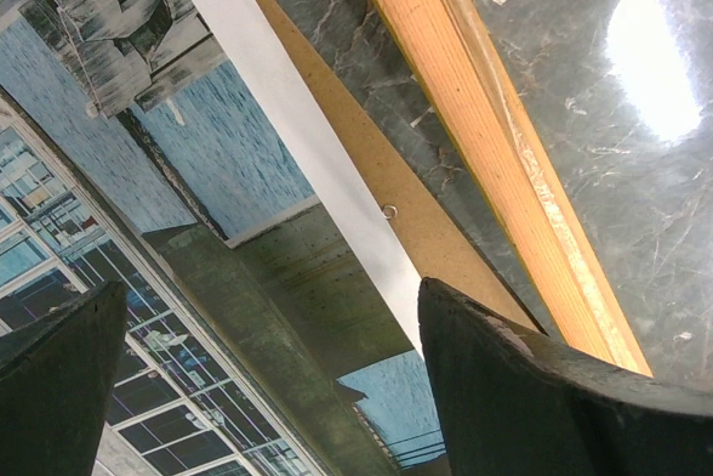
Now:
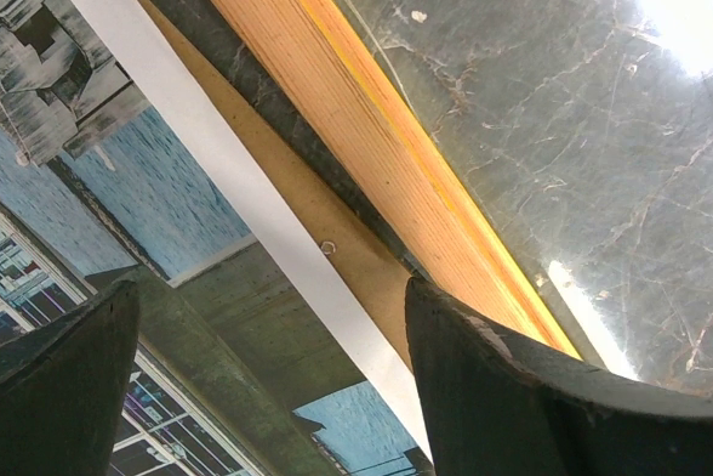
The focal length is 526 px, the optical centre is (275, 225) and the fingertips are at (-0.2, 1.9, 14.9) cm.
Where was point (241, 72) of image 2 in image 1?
[329, 21]
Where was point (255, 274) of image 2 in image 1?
[314, 236]
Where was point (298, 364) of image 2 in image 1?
[348, 331]
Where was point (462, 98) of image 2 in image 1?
[532, 82]
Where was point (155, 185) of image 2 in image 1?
[224, 141]
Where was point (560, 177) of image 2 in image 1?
[618, 165]
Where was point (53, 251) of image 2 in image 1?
[113, 207]
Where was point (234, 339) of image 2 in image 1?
[286, 303]
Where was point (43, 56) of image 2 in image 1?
[124, 5]
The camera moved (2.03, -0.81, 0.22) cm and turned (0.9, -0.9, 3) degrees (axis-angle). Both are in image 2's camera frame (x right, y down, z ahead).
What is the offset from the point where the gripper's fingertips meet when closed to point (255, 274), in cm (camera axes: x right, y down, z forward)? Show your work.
In image 1: (314, 236)
Lens distortion: small
Corrected for the turn = (314, 236) rotated by (-0.9, 0.9, -3) degrees = (323, 242)
Parallax in x = 323 − 255 = 68 px
Pixels from centre = 323 − 275 = 48 px
Depth = (focal length × move right − pixels from centre × move ahead) ÷ parallax = (526 × 2.03 − 48 × 0.22) ÷ 68 = (1067.78 − 10.56) ÷ 68 = 1057.22 ÷ 68 = 15.5 cm
Right of the camera = (x − centre x) × depth ÷ focal length = (255 − 275) × 15.5 ÷ 526 = -0.6 cm
Down from the camera = (y − centre y) × depth ÷ focal length = (274 − 225) × 15.5 ÷ 526 = 1.4 cm
Offset = (right, down, depth) − fingertips = (-0.6, 1.4, 15.5) − (-0.2, 1.9, 14.9) = (-0.4, -0.5, 0.6) cm
Between the fingers? maybe
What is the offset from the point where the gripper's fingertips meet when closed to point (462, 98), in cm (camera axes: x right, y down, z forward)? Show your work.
In image 1: (532, 82)
Lens distortion: small
Corrected for the turn = (532, 82) rotated by (-0.9, 0.9, -3) degrees = (533, 76)
Parallax in x = 533 − 462 = 71 px
Pixels from centre = 533 − 275 = 258 px
Depth = (focal length × move right − pixels from centre × move ahead) ÷ parallax = (526 × 2.03 − 258 × 0.22) ÷ 71 = (1067.78 − 56.76) ÷ 71 = 1011.02 ÷ 71 = 14.2 cm
Right of the camera = (x − centre x) × depth ÷ focal length = (462 − 275) × 14.2 ÷ 526 = 5.0 cm
Down from the camera = (y − centre y) × depth ÷ focal length = (98 − 225) × 14.2 ÷ 526 = -3.4 cm
Offset = (right, down, depth) − fingertips = (5.0, -3.4, 14.2) − (-0.2, 1.9, 14.9) = (5.2, -5.3, -0.7) cm
Between the fingers? no
